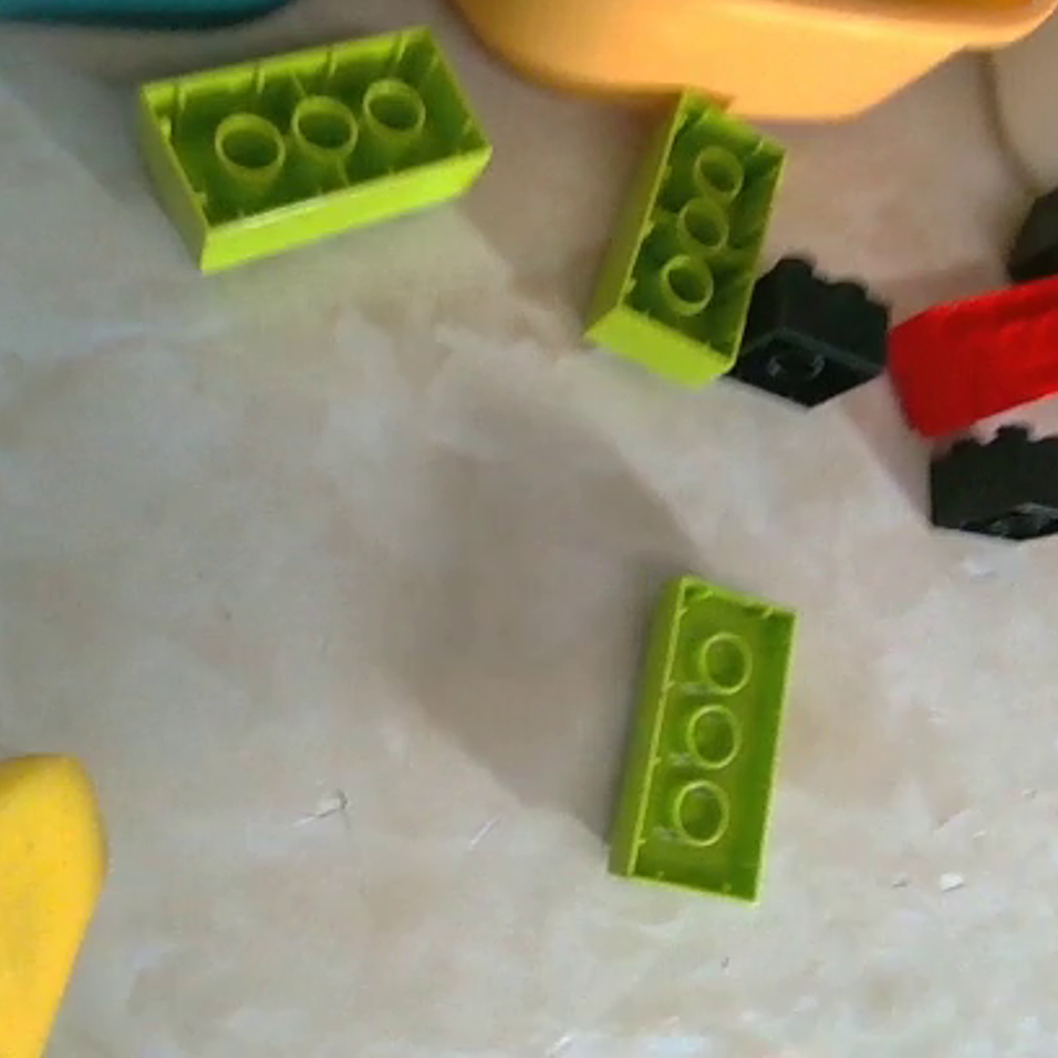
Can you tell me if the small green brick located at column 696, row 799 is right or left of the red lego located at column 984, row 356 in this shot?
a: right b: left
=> b: left
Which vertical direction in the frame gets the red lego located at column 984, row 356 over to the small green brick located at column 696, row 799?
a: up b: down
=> b: down
